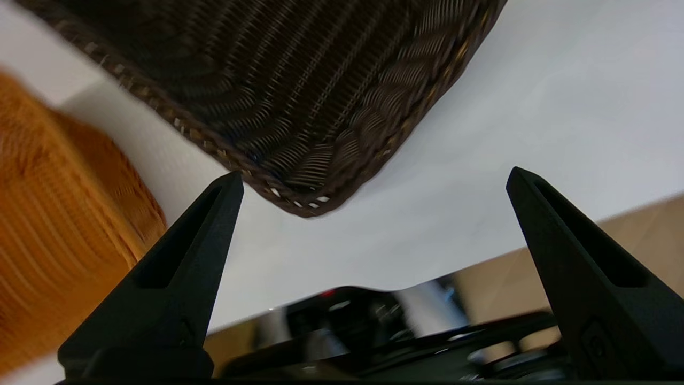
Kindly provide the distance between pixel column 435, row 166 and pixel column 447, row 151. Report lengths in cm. 1.8
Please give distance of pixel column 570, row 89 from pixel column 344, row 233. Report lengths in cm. 25.6
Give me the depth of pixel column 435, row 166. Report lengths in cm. 32.4
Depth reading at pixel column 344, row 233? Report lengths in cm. 33.7
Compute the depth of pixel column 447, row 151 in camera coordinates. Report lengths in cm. 32.0
